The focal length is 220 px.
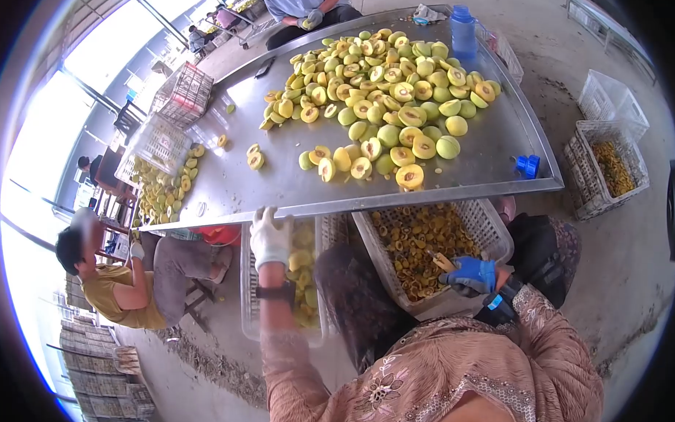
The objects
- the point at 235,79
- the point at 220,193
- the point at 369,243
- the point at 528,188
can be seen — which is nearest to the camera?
the point at 528,188

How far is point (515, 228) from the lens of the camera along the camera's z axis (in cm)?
48.8

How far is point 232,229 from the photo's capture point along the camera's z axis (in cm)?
102.7

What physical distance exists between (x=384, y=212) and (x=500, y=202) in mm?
468

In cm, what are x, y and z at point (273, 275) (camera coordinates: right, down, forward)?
(-11.7, 11.7, 38.5)

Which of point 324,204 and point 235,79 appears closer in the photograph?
point 324,204

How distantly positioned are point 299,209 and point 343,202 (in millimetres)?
113

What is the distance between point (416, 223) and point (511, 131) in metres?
0.50

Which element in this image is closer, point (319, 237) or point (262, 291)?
point (262, 291)

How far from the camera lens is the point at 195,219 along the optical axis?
78.4 cm

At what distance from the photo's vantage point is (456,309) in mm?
676

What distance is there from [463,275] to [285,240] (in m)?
0.35

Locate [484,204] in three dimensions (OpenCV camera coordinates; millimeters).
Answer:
(396, -16, 513)

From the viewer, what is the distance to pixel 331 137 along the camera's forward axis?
2.174 feet

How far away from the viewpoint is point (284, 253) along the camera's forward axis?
40.6 centimetres

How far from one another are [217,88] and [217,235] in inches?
39.89

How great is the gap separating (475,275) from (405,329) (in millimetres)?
182

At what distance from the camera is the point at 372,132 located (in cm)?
56.7

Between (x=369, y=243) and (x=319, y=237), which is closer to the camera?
(x=369, y=243)

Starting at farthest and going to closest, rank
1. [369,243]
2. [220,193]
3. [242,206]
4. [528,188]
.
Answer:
[220,193] > [242,206] > [369,243] > [528,188]

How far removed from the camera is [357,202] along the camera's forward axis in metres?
0.49

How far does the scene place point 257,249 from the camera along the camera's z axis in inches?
16.06

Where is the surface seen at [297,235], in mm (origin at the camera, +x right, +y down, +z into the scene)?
(-161, 101, 897)
